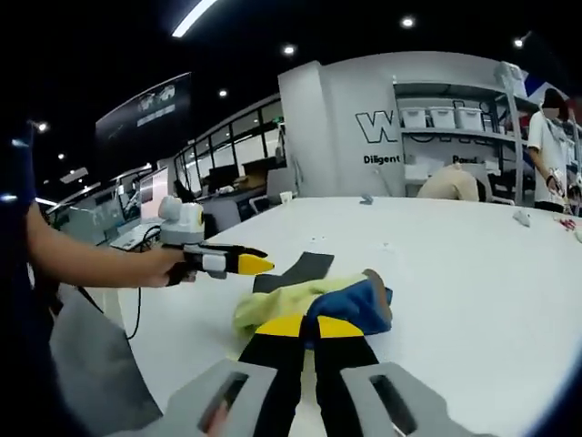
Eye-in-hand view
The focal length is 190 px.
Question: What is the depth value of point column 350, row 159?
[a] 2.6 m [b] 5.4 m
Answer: a

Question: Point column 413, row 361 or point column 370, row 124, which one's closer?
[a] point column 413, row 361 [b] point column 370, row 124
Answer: a

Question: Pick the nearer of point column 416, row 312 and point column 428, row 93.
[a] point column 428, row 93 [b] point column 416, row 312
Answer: b

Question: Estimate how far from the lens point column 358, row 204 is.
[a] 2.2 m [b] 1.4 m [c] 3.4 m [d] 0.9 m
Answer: d

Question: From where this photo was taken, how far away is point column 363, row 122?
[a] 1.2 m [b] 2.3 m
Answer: b

